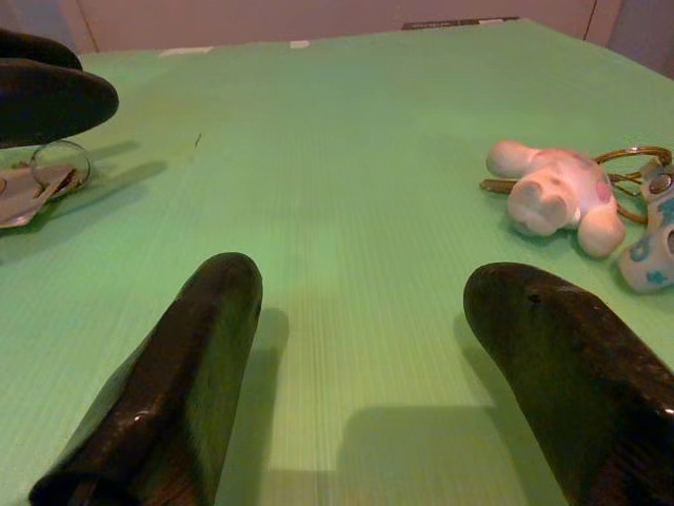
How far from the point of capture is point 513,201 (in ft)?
0.470

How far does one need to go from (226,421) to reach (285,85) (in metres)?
0.273

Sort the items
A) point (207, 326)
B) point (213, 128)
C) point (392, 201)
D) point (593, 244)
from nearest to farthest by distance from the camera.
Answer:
point (207, 326) < point (593, 244) < point (392, 201) < point (213, 128)

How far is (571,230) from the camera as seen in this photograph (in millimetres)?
151

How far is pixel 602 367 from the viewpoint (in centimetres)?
6.2

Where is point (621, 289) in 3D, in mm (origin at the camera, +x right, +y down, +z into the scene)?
(89, 13, 128)

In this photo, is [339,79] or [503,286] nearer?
[503,286]

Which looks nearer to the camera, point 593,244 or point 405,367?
point 405,367

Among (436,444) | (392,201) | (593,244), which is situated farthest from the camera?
(392,201)

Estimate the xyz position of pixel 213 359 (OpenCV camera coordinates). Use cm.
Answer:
(-1.9, 1.8, 6.8)

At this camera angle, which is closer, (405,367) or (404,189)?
(405,367)

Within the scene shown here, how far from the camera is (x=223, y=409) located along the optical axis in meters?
0.076

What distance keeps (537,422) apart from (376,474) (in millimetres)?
34

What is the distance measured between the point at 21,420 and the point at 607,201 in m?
0.178

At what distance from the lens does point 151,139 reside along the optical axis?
23.6 centimetres

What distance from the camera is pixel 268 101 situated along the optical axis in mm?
278

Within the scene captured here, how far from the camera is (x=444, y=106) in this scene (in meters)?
0.252

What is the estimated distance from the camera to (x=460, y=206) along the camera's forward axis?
0.544 feet

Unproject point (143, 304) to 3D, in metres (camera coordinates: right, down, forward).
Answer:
(-0.059, 0.018, 0.134)

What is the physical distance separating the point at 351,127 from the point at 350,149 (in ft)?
0.094

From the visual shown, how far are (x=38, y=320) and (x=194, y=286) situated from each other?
3.15 inches

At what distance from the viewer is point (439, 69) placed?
327mm
